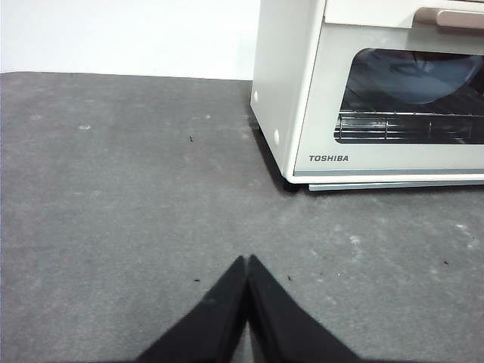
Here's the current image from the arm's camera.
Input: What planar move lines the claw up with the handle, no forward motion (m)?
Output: 0.146 m right and 0.095 m up to line up with the handle.
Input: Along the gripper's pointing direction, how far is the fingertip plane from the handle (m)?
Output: I'd say 0.173 m.
